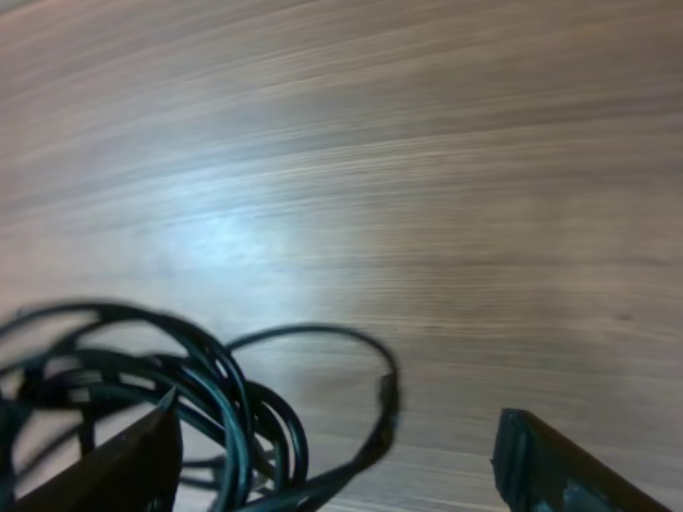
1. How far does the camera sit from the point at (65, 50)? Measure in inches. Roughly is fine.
21in from the camera.
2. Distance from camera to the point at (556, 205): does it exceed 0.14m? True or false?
true
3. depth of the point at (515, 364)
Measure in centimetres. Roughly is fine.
34cm.
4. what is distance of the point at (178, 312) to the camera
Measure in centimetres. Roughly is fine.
Approximately 45cm.
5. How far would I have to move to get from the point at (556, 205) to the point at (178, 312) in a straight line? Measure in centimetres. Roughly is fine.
It's about 33cm.
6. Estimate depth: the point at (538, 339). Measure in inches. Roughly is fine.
It's about 13in away.
